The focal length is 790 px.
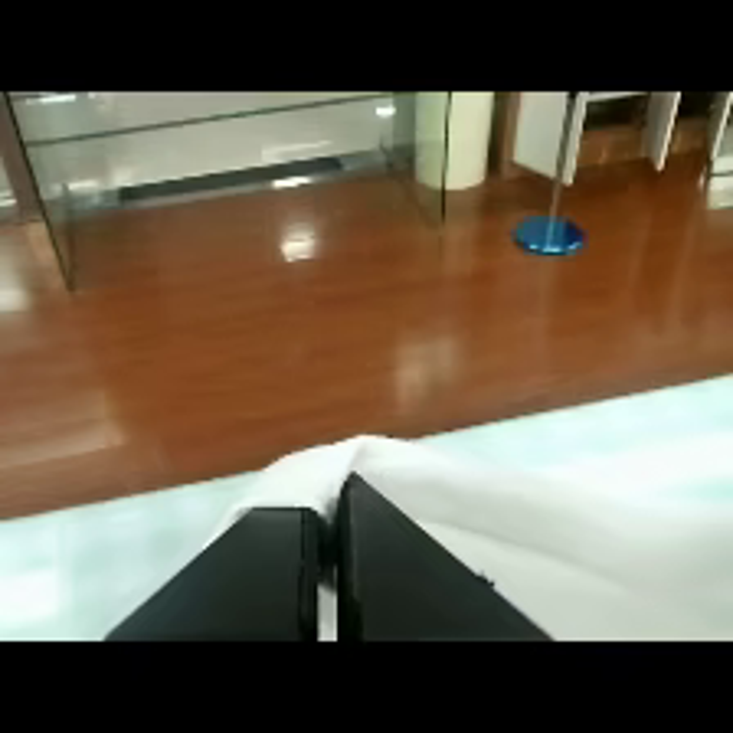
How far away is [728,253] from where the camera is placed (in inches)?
48.53
